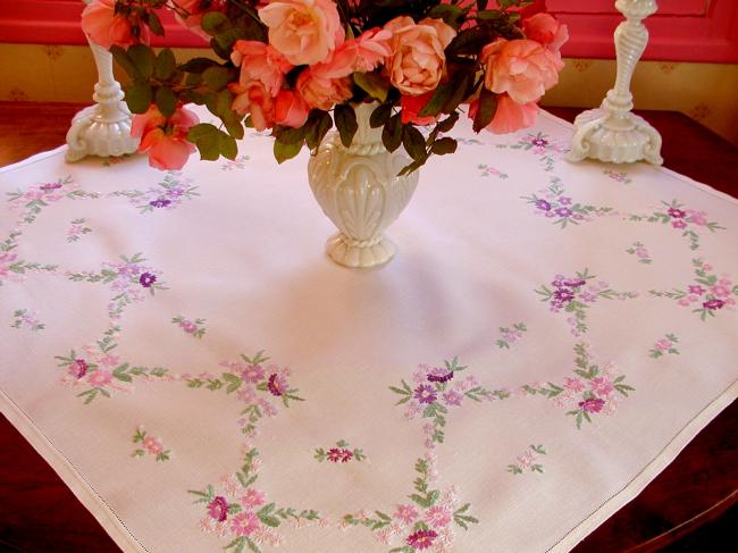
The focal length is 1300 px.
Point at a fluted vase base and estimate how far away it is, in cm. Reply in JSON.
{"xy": [360, 252], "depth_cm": 156.1}
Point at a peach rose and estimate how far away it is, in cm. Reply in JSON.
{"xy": [520, 68], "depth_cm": 122.7}
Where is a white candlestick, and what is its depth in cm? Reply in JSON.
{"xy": [102, 117], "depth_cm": 176.4}
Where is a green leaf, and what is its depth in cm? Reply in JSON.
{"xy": [485, 109], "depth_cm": 127.8}
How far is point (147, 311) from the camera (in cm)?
148.2
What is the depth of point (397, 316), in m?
1.485
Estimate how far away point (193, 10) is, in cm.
129.4
